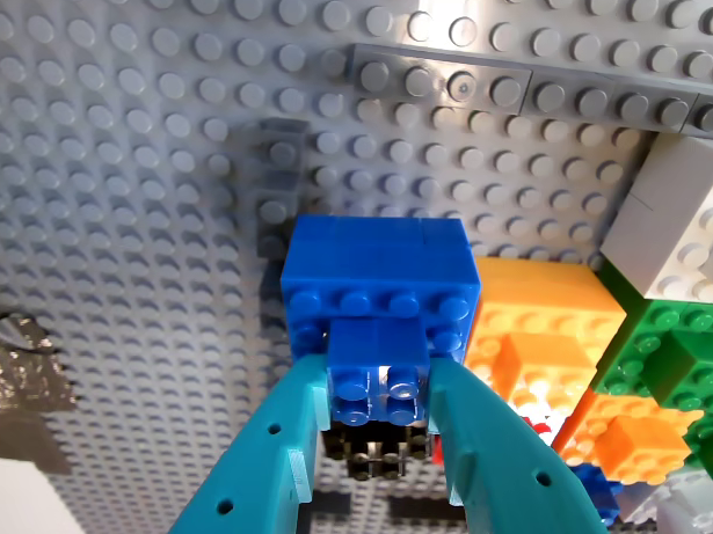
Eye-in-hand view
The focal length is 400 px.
From the camera, how far is the spot at (342, 94)? Answer in millimeters.

79 mm

What's the length of the vector from the spot at (358, 176) to the spot at (102, 513)? Answer in millimeters.

203 mm

i need the depth for the spot at (358, 176)
Answer in millimeters.

88 mm

How far is the spot at (136, 434) from where the picture was taken? Answer in millimeters.

149 mm

